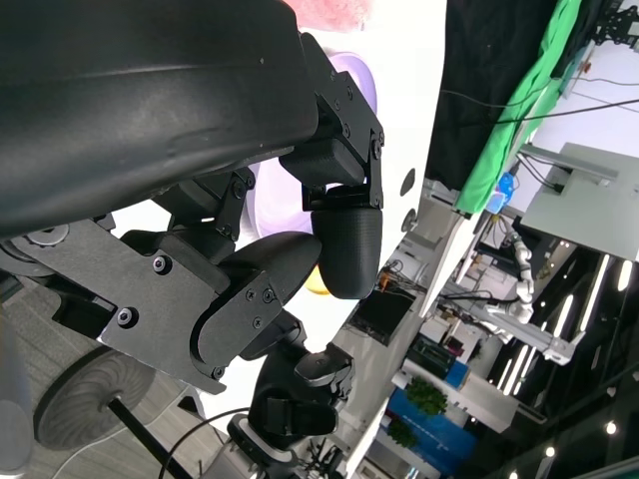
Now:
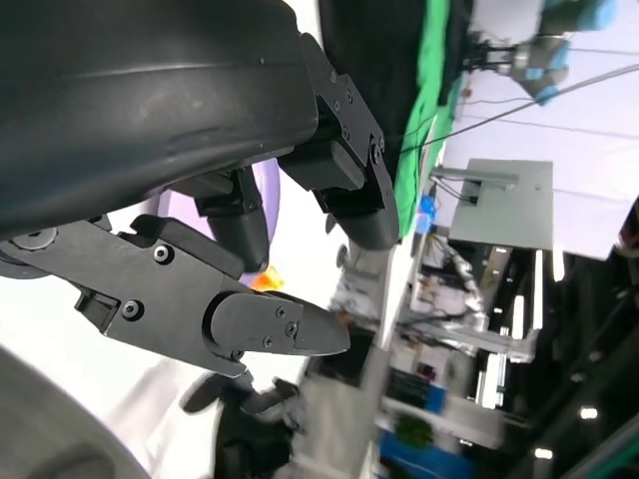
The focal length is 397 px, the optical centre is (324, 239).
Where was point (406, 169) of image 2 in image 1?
[498, 142]
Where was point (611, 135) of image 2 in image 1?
out of view
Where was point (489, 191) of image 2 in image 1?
[579, 182]
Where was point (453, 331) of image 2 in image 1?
[495, 316]
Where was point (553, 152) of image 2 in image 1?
out of view
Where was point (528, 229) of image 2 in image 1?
[613, 232]
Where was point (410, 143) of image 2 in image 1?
[511, 114]
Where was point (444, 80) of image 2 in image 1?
[567, 48]
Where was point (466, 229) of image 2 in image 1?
[541, 217]
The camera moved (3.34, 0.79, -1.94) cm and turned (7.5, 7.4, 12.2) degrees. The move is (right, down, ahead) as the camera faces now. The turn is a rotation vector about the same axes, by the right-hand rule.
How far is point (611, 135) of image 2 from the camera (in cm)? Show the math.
In image 1: out of view, so can't triangulate
Depth ≈ 194.4 cm
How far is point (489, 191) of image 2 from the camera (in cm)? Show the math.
In image 1: (579, 182)
Lens distortion: small
With the camera's turn undone = (579, 182) rotated by (-7.5, -7.4, -12.2) degrees = (498, 193)
Parallax in x = 498 - 489 = 9 px, too small to triangulate
Depth ≈ 163.1 cm
